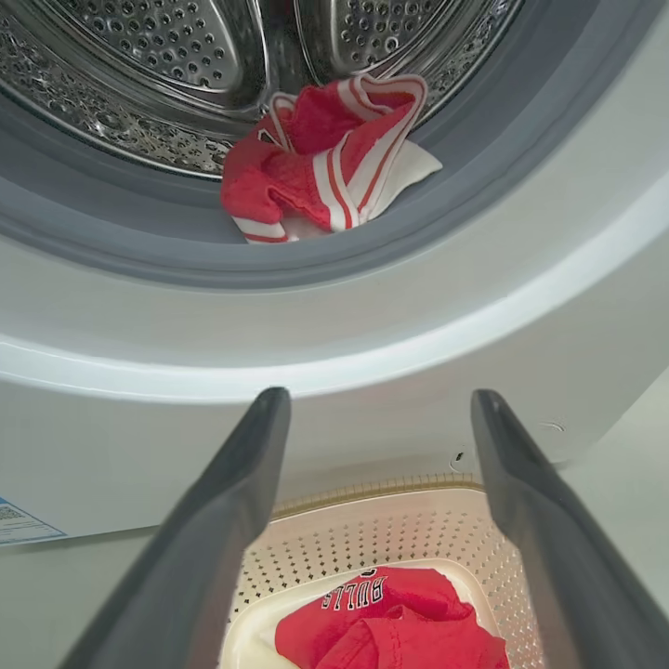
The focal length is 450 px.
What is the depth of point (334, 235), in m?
0.218
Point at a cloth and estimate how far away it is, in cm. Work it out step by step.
Position in the image: (324, 163)
Endpoints: (222, 182), (407, 140)
Size in pixels = sqrt((407 - 222)^2 + (182 - 140)^2) = 190 px
Physical size: about 10.0 cm
Depth = focal length * physical size / size in pixels = 450 * 10.0 / 190 = 23.7 cm
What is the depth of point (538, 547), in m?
0.068
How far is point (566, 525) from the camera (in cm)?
6.7
